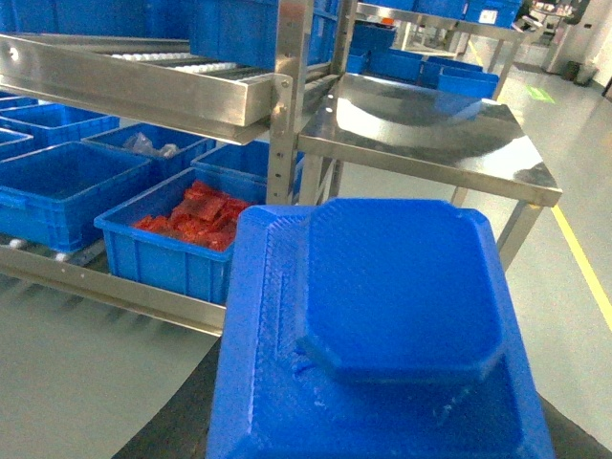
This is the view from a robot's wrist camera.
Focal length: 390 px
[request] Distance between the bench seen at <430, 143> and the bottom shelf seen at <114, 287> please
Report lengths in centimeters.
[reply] 86.3cm
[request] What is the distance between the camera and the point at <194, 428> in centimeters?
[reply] 7.1cm
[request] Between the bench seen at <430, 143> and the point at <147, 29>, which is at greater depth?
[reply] the point at <147, 29>
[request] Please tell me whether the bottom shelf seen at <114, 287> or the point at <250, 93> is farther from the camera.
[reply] the bottom shelf seen at <114, 287>
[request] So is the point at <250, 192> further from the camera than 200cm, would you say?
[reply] no
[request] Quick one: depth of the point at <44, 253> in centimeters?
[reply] 107.8cm
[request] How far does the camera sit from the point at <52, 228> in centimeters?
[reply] 102.6cm
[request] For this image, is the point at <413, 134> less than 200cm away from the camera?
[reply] yes
